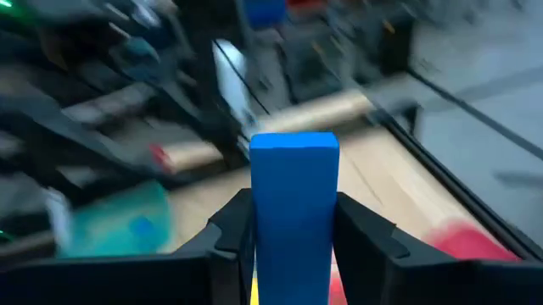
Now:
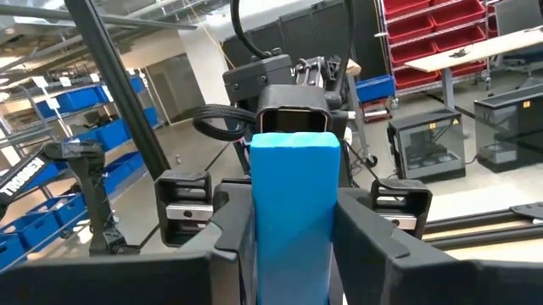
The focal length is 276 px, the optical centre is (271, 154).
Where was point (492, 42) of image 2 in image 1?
out of view
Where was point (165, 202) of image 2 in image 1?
moved
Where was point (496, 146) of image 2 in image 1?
[366, 65]
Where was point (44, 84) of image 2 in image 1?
out of view
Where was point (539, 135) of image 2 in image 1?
[395, 55]
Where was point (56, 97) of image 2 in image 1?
out of view
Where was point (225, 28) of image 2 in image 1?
out of view
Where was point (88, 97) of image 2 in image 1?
out of view
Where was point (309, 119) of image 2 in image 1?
moved
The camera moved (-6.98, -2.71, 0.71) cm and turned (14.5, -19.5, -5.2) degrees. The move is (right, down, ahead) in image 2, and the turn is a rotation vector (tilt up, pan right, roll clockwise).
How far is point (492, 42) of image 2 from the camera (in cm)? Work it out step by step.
In image 1: out of view, so can't triangulate
Estimated depth ≈ 268.4 cm
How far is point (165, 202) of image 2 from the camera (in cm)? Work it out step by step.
In image 1: it moved, so can't triangulate
Estimated depth ≈ 18.4 cm
